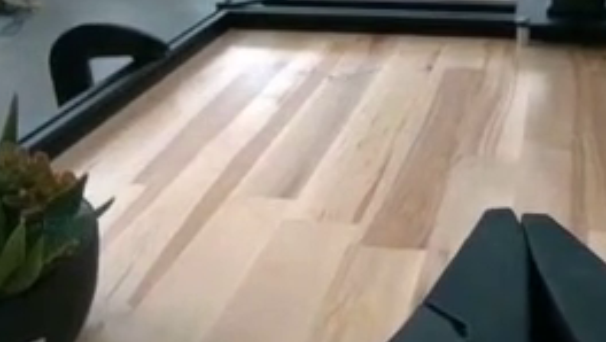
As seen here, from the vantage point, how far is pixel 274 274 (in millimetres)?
414

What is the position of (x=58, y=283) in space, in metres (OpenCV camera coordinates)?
(-0.097, 0.045, 0.336)

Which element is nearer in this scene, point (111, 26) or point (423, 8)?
point (111, 26)

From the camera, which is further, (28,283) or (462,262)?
(28,283)

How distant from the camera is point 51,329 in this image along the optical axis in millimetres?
345

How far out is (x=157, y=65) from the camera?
69.3cm

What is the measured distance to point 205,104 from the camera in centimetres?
63.8

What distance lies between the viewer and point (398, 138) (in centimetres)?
54.5

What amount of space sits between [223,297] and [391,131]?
210 mm

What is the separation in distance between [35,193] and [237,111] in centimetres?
29.9

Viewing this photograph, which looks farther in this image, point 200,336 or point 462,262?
point 200,336

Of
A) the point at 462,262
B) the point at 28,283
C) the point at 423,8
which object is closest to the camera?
the point at 462,262

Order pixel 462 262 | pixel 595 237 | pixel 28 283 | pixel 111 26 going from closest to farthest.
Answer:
pixel 462 262 → pixel 28 283 → pixel 595 237 → pixel 111 26

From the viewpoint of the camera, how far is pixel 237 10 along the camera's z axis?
0.823 m

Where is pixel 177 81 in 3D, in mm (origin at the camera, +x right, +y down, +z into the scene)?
(-107, -81, 694)

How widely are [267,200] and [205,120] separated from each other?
0.145 meters

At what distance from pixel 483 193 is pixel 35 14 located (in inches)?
150.84

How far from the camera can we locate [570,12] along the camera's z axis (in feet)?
2.290

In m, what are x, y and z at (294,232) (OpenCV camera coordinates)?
(-0.002, 0.036, 0.449)

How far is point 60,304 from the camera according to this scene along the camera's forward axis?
34.3 cm

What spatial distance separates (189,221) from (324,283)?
0.360 ft

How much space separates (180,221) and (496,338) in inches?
16.40

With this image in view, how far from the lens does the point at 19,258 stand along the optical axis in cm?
31.1
